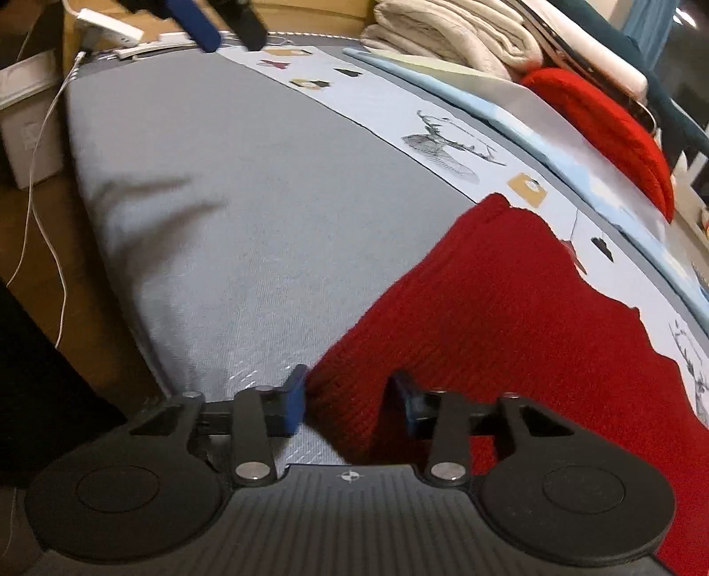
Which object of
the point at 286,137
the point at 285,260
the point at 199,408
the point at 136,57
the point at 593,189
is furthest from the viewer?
the point at 593,189

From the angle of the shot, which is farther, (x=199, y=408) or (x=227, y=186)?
(x=227, y=186)

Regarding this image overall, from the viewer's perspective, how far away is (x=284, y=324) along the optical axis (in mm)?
199

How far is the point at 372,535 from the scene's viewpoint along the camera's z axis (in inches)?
1.64

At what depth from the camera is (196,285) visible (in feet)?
0.647

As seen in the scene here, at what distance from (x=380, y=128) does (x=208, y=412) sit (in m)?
0.465

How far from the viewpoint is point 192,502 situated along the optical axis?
45 millimetres

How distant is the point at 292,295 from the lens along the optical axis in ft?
0.703

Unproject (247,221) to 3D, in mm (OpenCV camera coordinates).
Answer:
(-82, -59, 247)

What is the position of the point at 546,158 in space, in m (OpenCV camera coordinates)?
(0.451, -0.319, 0.624)

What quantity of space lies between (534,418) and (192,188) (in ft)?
0.947

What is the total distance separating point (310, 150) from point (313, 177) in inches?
2.30

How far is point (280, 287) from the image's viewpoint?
0.216m

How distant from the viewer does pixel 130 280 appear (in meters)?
0.188

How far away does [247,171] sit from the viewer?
291 mm

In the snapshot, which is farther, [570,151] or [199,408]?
[570,151]

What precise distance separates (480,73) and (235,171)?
0.760 m

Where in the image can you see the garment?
(508, 288)
